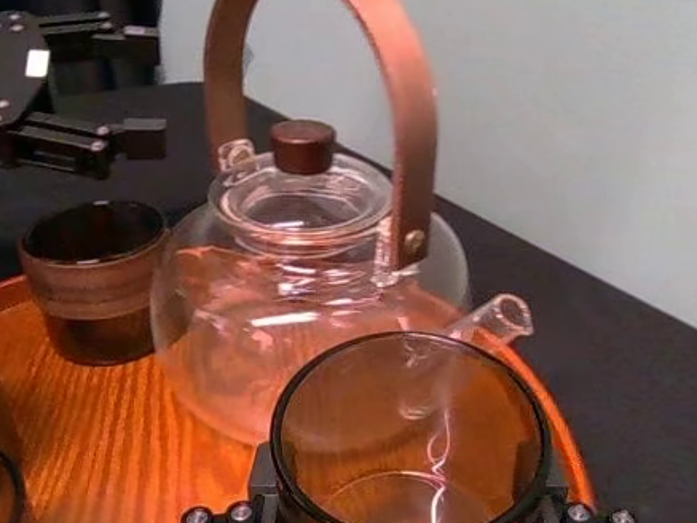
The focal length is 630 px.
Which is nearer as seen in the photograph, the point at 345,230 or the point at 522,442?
the point at 522,442

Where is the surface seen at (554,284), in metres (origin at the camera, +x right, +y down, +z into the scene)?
(0.133, 0.015, 0.400)

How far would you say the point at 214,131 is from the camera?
0.305 m

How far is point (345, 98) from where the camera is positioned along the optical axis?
0.610 metres

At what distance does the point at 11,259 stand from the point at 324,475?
1.098 ft

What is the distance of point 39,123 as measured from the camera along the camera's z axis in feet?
0.957

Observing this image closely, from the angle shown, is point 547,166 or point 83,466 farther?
point 547,166

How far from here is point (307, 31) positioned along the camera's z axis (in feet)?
2.085

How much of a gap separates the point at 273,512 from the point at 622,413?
206 mm

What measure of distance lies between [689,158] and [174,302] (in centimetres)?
28.4

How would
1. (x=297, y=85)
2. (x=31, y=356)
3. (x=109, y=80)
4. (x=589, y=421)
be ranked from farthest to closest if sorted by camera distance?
(x=109, y=80) > (x=297, y=85) > (x=31, y=356) > (x=589, y=421)

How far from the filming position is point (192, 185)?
0.539m

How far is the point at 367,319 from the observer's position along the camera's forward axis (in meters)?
0.238

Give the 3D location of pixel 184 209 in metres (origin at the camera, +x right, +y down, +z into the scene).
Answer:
(-0.127, -0.040, 0.497)

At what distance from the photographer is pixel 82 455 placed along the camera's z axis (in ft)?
0.884

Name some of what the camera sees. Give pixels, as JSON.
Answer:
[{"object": "clear glass", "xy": [410, 440]}]

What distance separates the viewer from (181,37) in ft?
2.994

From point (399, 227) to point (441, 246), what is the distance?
0.047 meters
